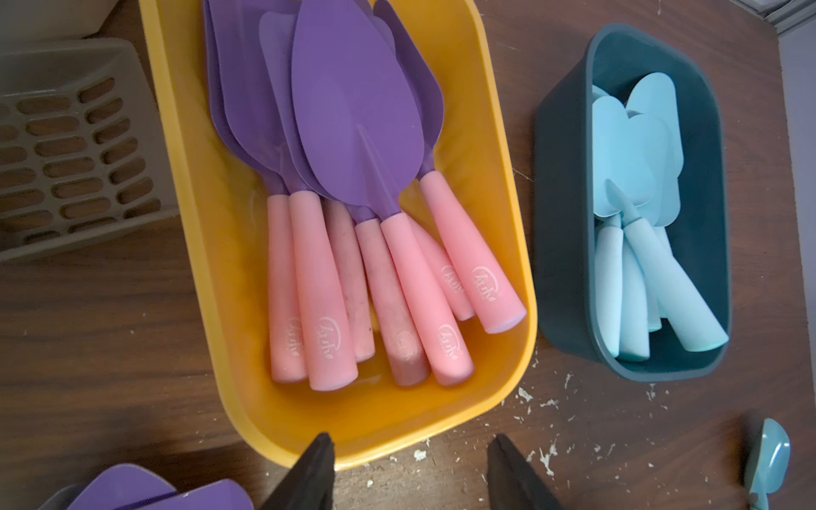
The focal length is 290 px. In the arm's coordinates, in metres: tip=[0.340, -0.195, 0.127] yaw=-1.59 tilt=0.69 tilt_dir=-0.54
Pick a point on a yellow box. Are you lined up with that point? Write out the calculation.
Yellow box: at (369, 429)
Going straight down, the gripper lands at: (362, 377)
Gap right in the image ≈ 0.001 m
Gap up in the image ≈ -0.021 m
Image right, in the arm's axes = (cos(yaw), sin(yaw)) = (cos(-1.59), sin(-1.59)) = (-0.019, -1.000)
Image up, in the arm's axes = (-sin(yaw), cos(yaw)) = (1.000, -0.019)
Move = gap right * image right + gap up * image up = 0.001 * (-0.019, -1.000) + (-0.021) * (1.000, -0.019) = (-0.021, -0.001) m
New position = tip + move = (0.340, -0.195) + (-0.021, -0.001) = (0.319, -0.196) m
Distance to move = sqrt((-0.021)^2 + (-0.001)^2) = 0.021 m
Lined up (within 0.02 m)? 0.021 >= 0.02, so no
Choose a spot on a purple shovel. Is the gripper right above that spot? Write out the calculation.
Purple shovel: at (494, 298)
Going straight down, the gripper lands at: (362, 377)
Gap right in the image ≈ 0.070 m
Gap up in the image ≈ 0.039 m
Image right, in the arm's axes = (cos(yaw), sin(yaw)) = (cos(-1.59), sin(-1.59)) = (-0.019, -1.000)
Image up, in the arm's axes = (-sin(yaw), cos(yaw)) = (1.000, -0.019)
Move = gap right * image right + gap up * image up = 0.070 * (-0.019, -1.000) + 0.039 * (1.000, -0.019) = (0.038, -0.071) m
New position = tip + move = (0.340, -0.195) + (0.038, -0.071) = (0.378, -0.266) m
Distance to move = sqrt(0.038^2 + (-0.071)^2) = 0.081 m
Lined up (within 0.02 m)? 0.081 >= 0.02, so no
